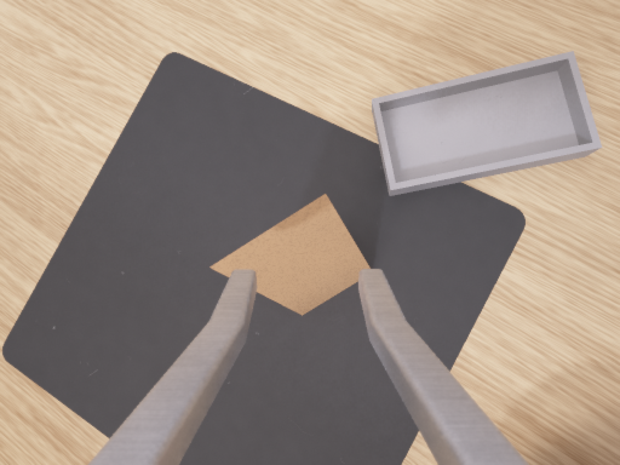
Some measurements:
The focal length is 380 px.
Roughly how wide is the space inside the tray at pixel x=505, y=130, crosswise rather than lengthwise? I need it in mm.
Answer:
56 mm
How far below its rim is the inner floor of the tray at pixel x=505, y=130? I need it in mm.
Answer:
14 mm
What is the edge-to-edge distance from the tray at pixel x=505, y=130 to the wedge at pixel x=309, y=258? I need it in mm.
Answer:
38 mm
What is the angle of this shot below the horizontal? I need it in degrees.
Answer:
78°
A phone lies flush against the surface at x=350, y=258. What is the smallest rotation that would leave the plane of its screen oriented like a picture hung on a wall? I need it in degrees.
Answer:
17°
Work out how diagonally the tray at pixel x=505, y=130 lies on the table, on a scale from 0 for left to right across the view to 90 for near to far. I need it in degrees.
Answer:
10°
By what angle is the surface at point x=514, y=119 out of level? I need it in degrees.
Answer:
0°
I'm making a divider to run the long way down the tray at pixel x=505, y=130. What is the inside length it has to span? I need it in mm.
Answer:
119 mm
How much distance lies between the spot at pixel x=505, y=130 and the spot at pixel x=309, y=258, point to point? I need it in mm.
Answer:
164 mm
